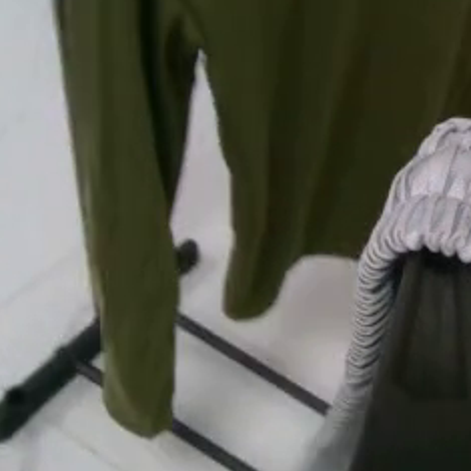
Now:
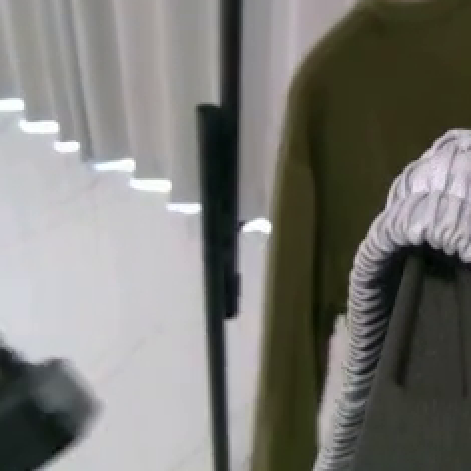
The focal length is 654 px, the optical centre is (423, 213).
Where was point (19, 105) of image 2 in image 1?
out of view
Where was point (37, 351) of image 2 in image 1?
out of view
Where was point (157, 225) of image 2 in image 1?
out of view
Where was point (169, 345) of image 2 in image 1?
[34, 140]
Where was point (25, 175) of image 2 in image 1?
out of view
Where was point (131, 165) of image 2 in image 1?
out of view
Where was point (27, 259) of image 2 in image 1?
out of view
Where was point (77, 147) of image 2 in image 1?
out of view
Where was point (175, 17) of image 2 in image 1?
out of view
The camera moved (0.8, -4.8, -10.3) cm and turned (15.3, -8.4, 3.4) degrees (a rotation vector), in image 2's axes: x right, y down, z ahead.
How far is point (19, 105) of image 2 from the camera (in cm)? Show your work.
Same point in image 1: out of view, so can't triangulate
Estimated depth ≈ 209.1 cm
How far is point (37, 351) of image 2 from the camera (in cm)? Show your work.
Same point in image 1: out of view, so can't triangulate
Estimated depth ≈ 130.8 cm
